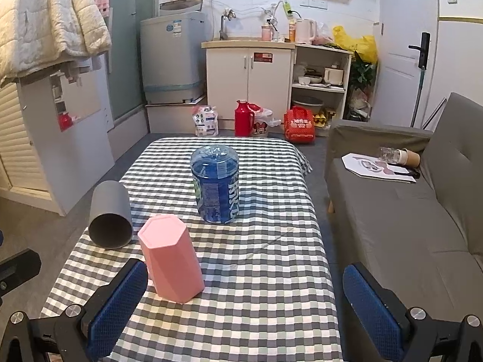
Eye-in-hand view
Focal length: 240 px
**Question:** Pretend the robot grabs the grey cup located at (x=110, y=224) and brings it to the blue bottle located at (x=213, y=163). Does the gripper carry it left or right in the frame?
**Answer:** Right

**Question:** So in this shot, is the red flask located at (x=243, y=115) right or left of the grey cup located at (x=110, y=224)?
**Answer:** Right

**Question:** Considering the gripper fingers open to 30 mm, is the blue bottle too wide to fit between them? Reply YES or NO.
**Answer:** YES

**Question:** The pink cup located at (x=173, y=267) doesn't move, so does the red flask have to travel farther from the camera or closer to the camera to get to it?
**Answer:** Closer

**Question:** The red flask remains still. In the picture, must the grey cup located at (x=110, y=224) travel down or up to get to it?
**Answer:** Up

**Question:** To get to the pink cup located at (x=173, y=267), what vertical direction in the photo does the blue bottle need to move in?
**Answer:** Down

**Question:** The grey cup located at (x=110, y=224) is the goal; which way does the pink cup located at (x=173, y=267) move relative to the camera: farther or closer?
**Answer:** Farther

